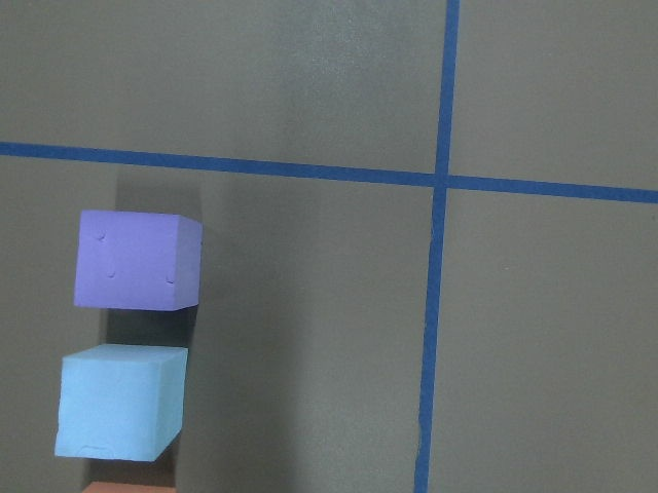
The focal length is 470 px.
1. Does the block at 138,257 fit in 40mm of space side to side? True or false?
False.
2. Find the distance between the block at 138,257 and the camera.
Approx. 293mm.
